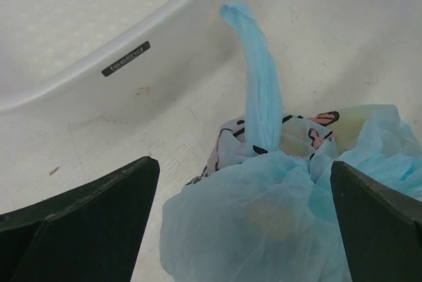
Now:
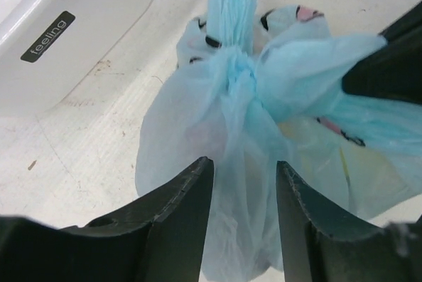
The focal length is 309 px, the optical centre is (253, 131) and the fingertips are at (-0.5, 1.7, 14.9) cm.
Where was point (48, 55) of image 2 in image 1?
[117, 74]
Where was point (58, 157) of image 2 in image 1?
[82, 166]
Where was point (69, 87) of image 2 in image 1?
[111, 106]
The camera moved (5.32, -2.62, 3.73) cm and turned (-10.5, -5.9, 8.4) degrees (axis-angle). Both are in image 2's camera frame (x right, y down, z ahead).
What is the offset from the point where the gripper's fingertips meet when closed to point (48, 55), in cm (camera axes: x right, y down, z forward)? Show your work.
Match in image 1: (117, 74)
Lens distortion: small
With the camera's turn undone = (117, 74) rotated by (10.5, 5.9, -8.4) degrees = (137, 35)
Disparity in x = 137 - 48 = 89 px
Pixels from centre = 137 - 253 = -116 px
Depth = (focal length * move right - pixels from centre * move ahead) / disparity = (309 * 5.32 - (-116) * 3.73) / 89 = (1643.88 - (-432.68)) / 89 = 2076.56 / 89 = 23.3 cm
Right of the camera ≈ -15.7 cm
Down from the camera ≈ -5.8 cm
From the fingertips = (right, down, depth) - fingertips = (-15.7, -5.8, 23.3) - (-0.5, 1.7, 14.9) = (-15.2, -7.5, 8.4) cm
Between the fingers? no
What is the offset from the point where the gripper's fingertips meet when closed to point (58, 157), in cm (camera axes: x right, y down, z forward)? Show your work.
Match in image 1: (82, 166)
Lens distortion: small
With the camera's turn undone = (82, 166) rotated by (10.5, 5.9, -8.4) degrees = (125, 130)
Disparity in x = 125 - 58 = 67 px
Pixels from centre = 125 - 253 = -128 px
Depth = (focal length * move right - pixels from centre * move ahead) / disparity = (309 * 5.32 - (-128) * 3.73) / 67 = (1643.88 - (-477.44)) / 67 = 2121.32 / 67 = 31.7 cm
Right of the camera ≈ -20.3 cm
Down from the camera ≈ 2.6 cm
From the fingertips = (right, down, depth) - fingertips = (-20.3, 2.6, 31.7) - (-0.5, 1.7, 14.9) = (-19.8, 0.9, 16.8) cm
Between the fingers? no
